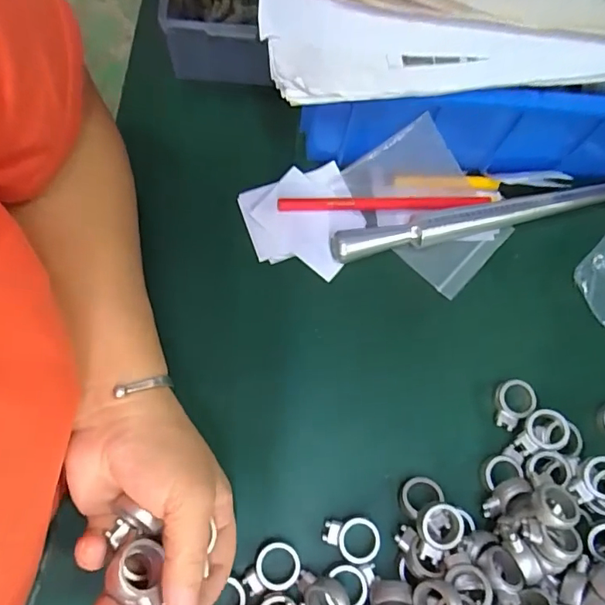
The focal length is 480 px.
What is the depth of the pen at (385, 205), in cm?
34.6
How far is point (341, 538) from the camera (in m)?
0.29
